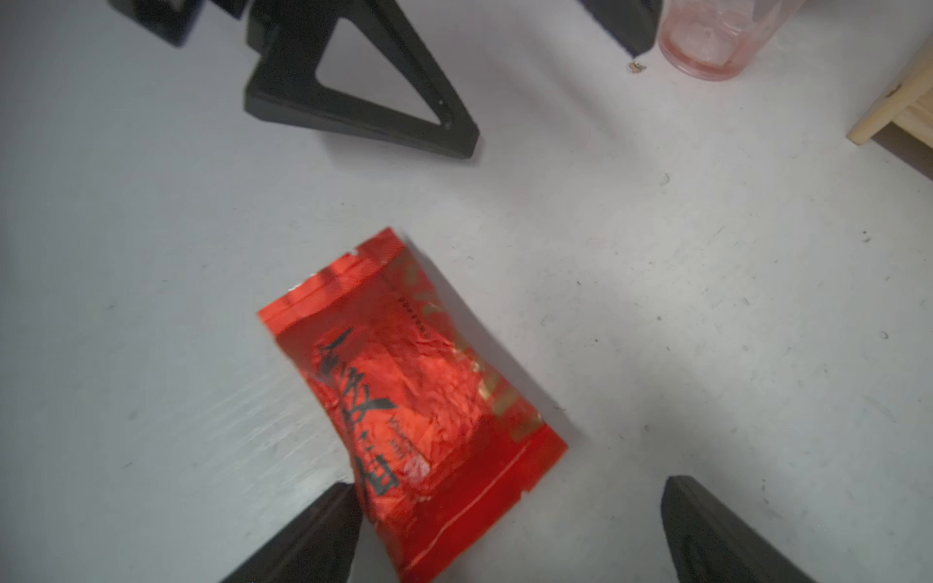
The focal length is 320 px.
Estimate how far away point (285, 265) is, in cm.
12.9
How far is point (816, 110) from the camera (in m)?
0.187
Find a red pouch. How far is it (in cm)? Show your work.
Position in the image: (448, 442)
Endpoints: (300, 285), (493, 524)
Size in pixels = √((493 - 300)² + (524 - 285)²) = 307 px
Actual size ≈ 9.5 cm
Distance from the camera = focal length × actual size / size in pixels = 320 × 9.5 / 307 = 9.9 cm
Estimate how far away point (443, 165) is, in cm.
15.2
